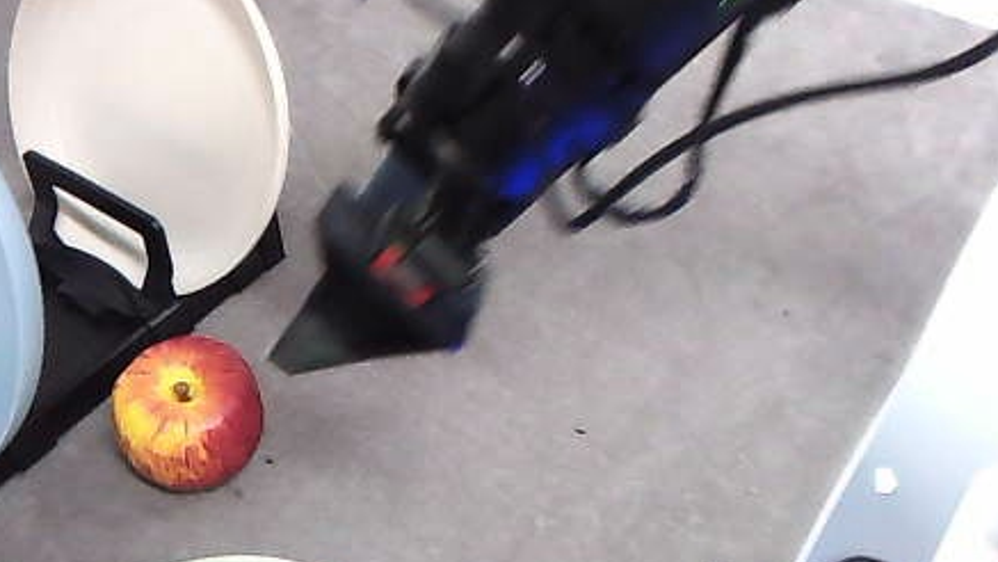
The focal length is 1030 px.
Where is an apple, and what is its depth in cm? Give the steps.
Pixel: (183, 400)
Edge pixels: (172, 338), (202, 488)
Apparent span = √((202 - 172)² + (488 - 338)²) = 153 px
Physical span ≈ 7.6 cm
Depth = focal length × physical span / apparent span = 1030 × 7.6 / 153 = 51.2 cm
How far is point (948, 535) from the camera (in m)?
0.52
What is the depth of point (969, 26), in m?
0.83
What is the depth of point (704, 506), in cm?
54.0
